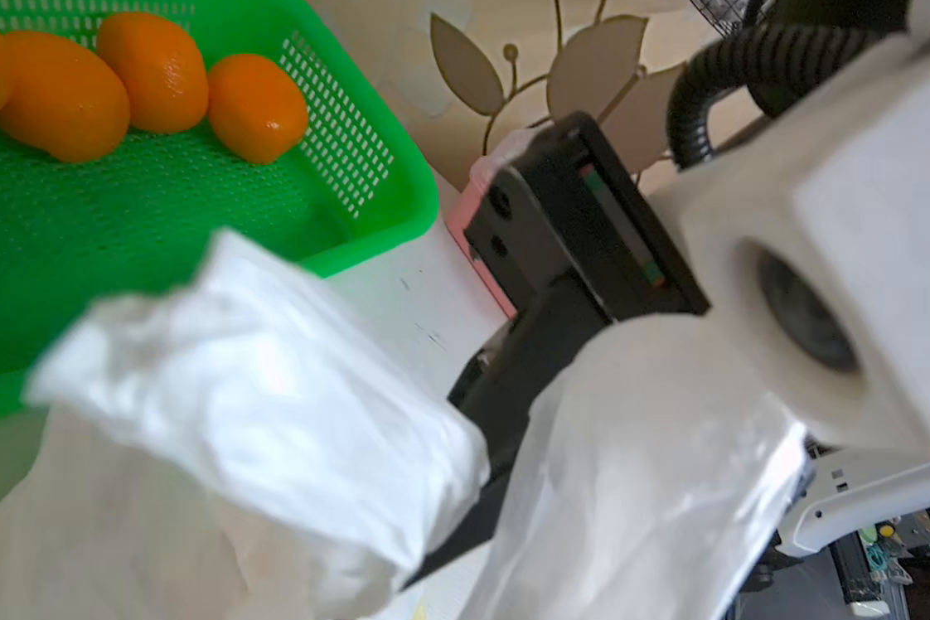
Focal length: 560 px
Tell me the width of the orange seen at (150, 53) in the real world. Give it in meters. Looks like 0.055m.
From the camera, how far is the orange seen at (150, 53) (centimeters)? It's 38.2cm away.
